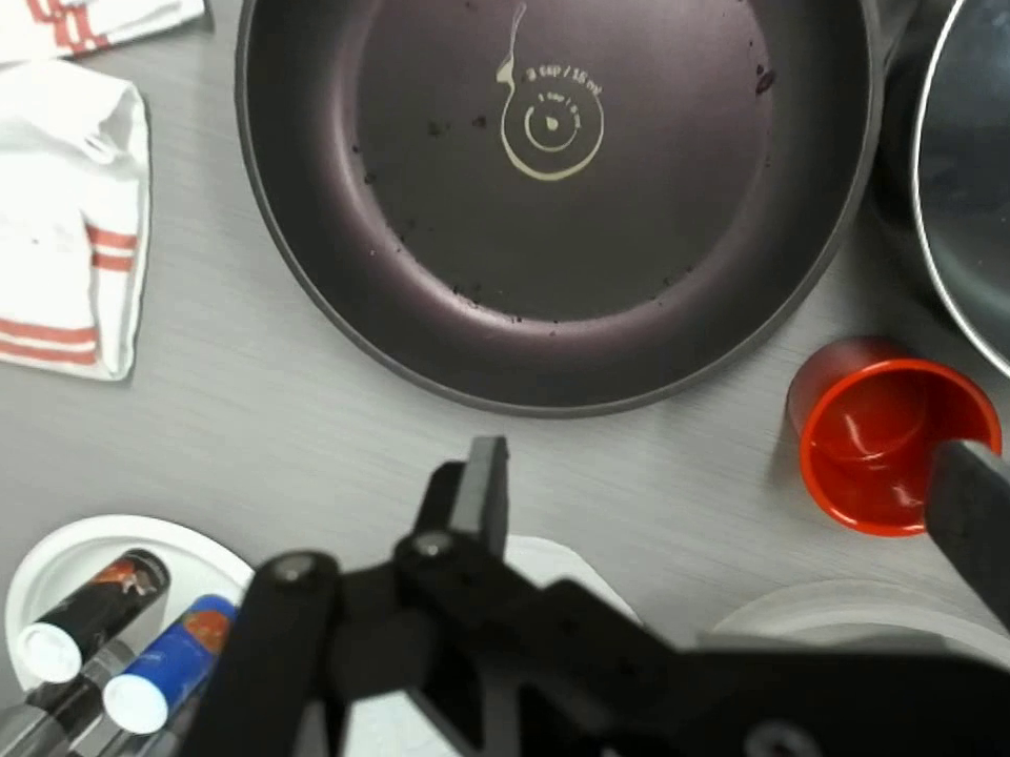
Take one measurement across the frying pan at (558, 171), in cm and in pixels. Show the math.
Real size ≈ 31.1 cm
Edge pixels: (261, 207), (856, 207)
Size in pixels = 856 - 261 = 595 px
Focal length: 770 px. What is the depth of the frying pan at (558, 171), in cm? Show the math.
Depth = focal length · real size / size in pixels = 770 · 31.1 / 595 = 40.2 cm
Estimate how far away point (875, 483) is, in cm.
43.2
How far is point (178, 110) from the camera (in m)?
0.465
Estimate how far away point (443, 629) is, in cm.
10.7
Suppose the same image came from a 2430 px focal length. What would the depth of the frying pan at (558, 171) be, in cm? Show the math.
Depth = focal length · real size / size in pixels = 2430 · 31.1 / 595 = 127.0 cm
